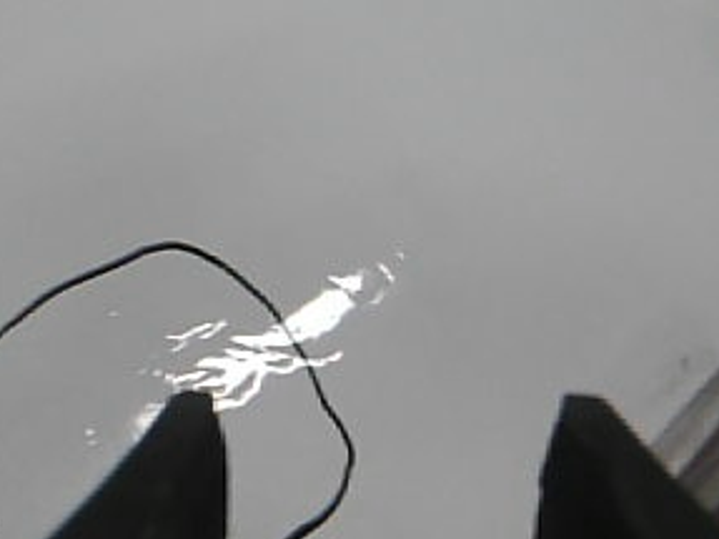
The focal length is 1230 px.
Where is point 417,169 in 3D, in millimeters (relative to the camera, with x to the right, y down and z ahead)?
(25, -44, 540)

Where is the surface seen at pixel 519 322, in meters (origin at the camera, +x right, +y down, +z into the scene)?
(0.070, 0.023, 0.545)

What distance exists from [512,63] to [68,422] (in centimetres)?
31.0

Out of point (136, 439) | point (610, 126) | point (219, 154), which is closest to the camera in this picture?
point (136, 439)

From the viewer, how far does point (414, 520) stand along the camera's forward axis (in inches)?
18.42

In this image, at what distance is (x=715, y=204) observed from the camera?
2.240 feet

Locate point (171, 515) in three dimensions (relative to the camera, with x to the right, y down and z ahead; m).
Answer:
(-0.015, 0.020, 0.104)

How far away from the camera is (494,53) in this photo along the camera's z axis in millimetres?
605

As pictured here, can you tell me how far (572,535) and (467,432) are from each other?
390 millimetres

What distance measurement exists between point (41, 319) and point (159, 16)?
139mm

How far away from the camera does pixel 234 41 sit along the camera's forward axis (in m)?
0.498

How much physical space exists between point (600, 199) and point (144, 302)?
27.3 centimetres

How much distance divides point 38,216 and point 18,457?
81 mm

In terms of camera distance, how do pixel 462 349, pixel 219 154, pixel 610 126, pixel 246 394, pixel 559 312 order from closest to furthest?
1. pixel 246 394
2. pixel 219 154
3. pixel 462 349
4. pixel 559 312
5. pixel 610 126

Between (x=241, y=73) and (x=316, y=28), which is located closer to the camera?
(x=241, y=73)

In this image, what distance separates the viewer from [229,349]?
1.455ft

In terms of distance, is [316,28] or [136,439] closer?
[136,439]

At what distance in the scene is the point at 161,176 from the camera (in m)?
0.453

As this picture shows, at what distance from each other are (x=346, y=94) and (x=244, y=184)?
0.078m

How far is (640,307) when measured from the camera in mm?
603

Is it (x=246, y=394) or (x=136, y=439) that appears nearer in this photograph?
(x=136, y=439)

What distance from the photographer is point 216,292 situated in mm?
450

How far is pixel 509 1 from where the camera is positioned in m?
0.630
